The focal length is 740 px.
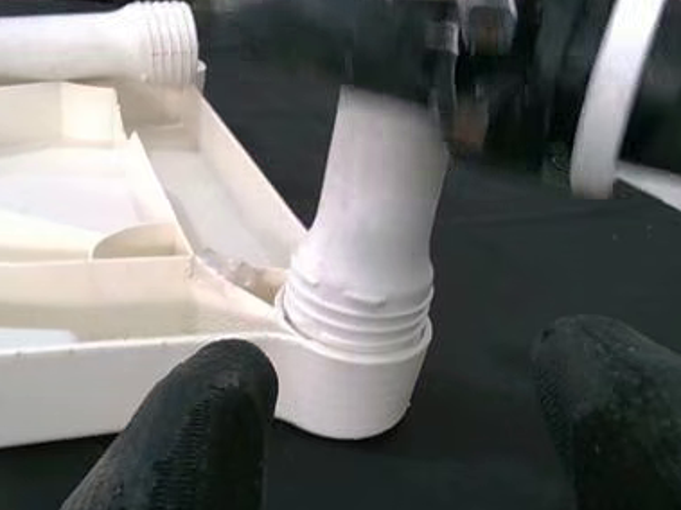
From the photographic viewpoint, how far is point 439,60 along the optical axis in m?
0.190

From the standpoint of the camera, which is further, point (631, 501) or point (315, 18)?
point (315, 18)

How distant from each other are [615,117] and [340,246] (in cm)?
9.7

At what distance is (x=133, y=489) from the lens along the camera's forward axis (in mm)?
67

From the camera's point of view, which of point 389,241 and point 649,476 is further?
point 389,241

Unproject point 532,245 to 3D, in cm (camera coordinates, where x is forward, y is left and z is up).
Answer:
(45.2, -11.6, 0.6)

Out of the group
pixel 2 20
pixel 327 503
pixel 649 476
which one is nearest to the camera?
pixel 649 476

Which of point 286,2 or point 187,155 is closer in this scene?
point 286,2

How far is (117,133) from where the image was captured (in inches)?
17.11

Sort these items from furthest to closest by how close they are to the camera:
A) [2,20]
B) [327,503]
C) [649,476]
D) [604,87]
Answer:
[2,20]
[327,503]
[604,87]
[649,476]

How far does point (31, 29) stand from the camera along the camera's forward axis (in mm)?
415

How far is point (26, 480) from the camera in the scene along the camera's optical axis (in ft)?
0.732

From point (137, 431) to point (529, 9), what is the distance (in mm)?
151

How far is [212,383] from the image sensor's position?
0.269 ft

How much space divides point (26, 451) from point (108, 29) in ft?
0.867

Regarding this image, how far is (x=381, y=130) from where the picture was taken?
8.64 inches

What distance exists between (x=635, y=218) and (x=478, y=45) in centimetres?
38.5

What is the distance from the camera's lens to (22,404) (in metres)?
0.229

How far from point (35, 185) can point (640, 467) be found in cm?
37.3

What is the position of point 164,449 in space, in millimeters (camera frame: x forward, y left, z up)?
(71, 17, -19)

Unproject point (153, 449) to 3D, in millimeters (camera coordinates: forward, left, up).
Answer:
(71, 18, -19)

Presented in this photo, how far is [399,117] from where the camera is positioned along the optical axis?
21.6 cm

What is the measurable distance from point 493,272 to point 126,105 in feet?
0.765
